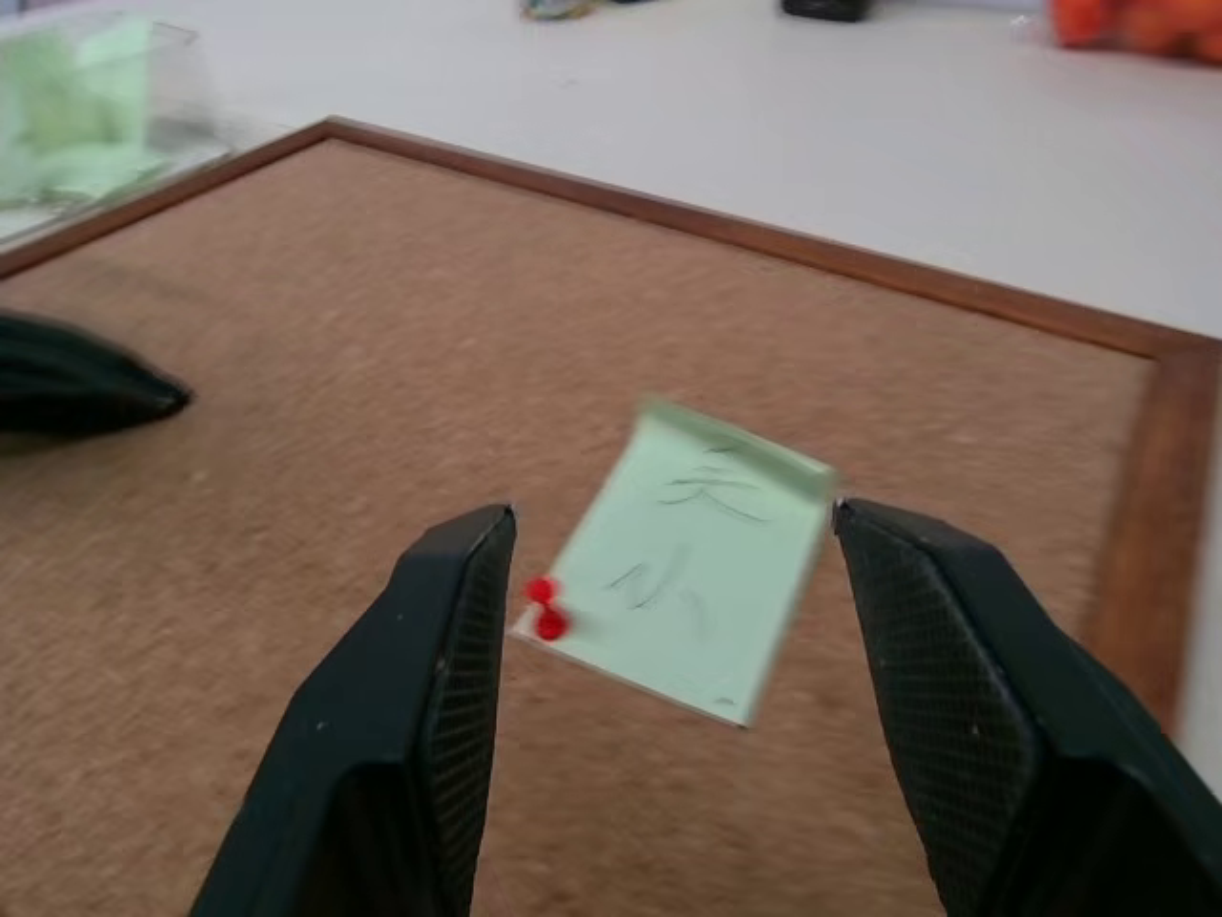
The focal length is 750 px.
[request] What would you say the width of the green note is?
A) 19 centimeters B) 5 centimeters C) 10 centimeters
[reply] B
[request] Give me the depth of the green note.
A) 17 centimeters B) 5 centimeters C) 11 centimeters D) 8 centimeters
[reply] A
